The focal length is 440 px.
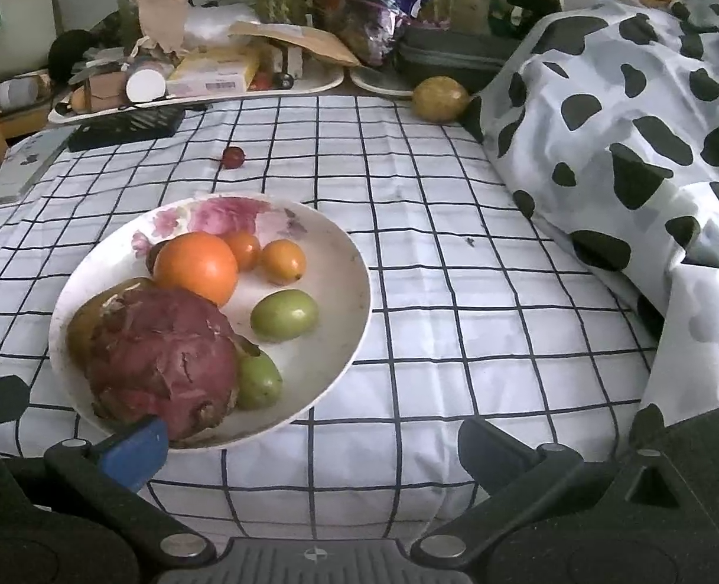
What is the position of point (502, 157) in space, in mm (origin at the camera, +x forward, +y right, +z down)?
(370, 129, -120)

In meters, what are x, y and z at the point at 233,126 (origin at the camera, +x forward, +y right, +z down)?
(0.454, -0.137, -0.186)

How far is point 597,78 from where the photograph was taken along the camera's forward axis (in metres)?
0.34

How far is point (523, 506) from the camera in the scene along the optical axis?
6.6 cm

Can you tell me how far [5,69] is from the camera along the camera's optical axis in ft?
2.31

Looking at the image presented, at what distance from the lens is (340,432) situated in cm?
20.6

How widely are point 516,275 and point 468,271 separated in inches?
1.26

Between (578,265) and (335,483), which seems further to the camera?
(578,265)

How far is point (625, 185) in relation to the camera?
27.4 cm

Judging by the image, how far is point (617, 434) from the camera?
0.19m

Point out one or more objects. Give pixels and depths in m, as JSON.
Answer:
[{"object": "cow-print blanket", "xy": [674, 137], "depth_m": 0.285}, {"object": "small red fruit", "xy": [233, 156], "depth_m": 0.388}, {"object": "white flowered plate", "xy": [350, 279], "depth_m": 0.259}, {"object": "yellow fruit", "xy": [440, 99], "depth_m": 0.449}, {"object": "purple dragon fruit", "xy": [160, 356], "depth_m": 0.161}]

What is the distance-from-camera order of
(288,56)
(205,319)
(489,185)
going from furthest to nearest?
(288,56) > (489,185) > (205,319)

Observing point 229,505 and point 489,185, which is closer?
point 229,505

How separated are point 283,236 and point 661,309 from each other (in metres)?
0.27

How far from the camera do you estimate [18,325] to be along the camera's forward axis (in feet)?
0.83

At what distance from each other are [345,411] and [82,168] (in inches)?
15.81

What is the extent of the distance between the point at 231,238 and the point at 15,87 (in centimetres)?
91.7

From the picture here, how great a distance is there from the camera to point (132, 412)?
0.505 ft
